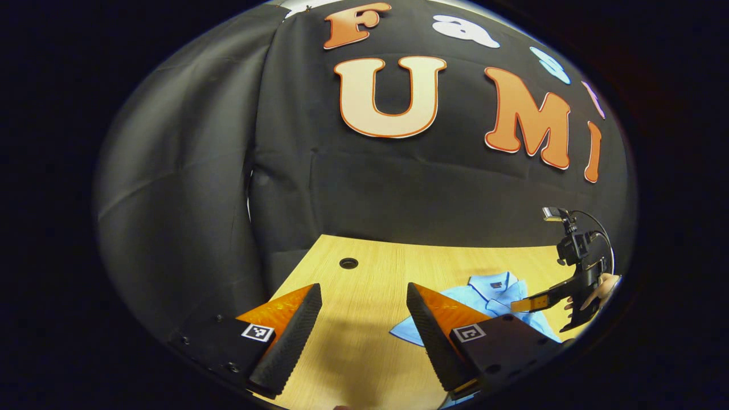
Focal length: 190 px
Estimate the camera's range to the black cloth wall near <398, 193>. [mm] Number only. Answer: 513
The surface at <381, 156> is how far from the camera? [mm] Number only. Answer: 477
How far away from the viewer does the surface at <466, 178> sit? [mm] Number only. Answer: 446
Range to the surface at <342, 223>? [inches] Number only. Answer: 23.5
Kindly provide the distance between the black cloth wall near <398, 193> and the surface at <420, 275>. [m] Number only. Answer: 0.269
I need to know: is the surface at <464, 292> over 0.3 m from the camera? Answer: yes
